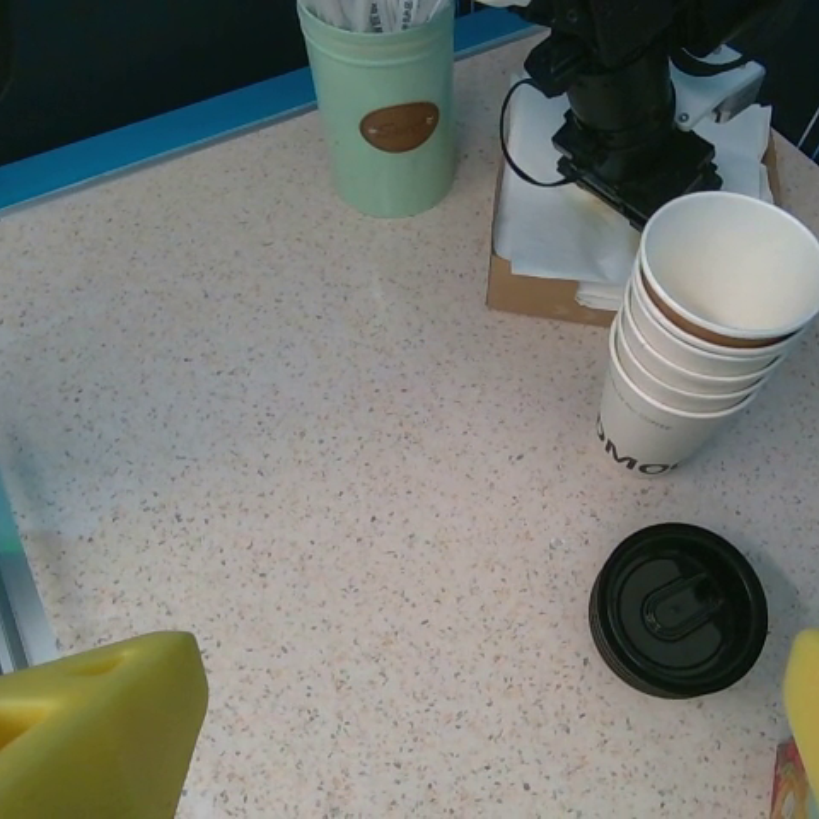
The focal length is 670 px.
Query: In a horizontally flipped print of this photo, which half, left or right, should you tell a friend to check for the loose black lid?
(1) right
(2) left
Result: 2
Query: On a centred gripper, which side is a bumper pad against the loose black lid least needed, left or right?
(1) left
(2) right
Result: 1
